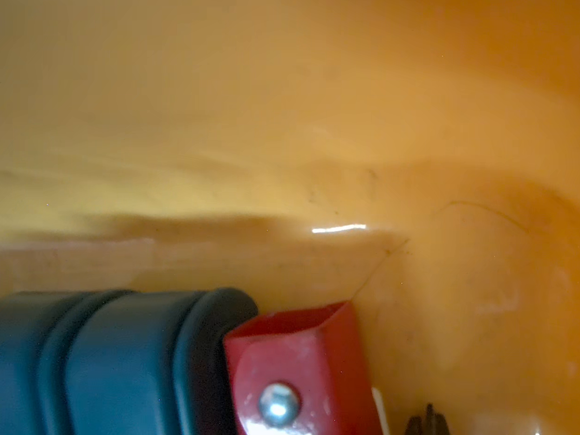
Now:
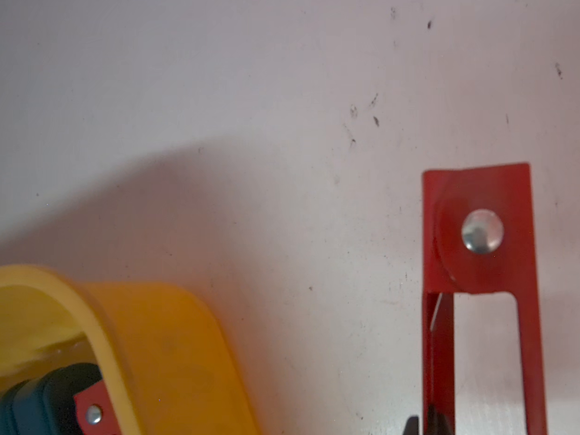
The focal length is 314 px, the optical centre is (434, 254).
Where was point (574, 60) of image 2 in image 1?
out of view
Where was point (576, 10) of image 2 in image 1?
out of view
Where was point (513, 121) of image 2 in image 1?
out of view
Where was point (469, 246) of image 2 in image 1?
moved
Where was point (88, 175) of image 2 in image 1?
out of view
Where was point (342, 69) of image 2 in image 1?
out of view
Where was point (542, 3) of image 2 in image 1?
out of view
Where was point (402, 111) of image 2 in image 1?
out of view
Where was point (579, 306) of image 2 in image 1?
out of view
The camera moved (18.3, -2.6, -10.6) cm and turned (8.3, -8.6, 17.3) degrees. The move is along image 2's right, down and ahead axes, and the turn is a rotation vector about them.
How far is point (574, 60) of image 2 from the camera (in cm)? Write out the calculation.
Match in image 1: out of view, so can't triangulate
Depth: about 15.4 cm
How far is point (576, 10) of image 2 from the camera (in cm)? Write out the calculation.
Match in image 1: out of view, so can't triangulate
Depth: about 15.4 cm
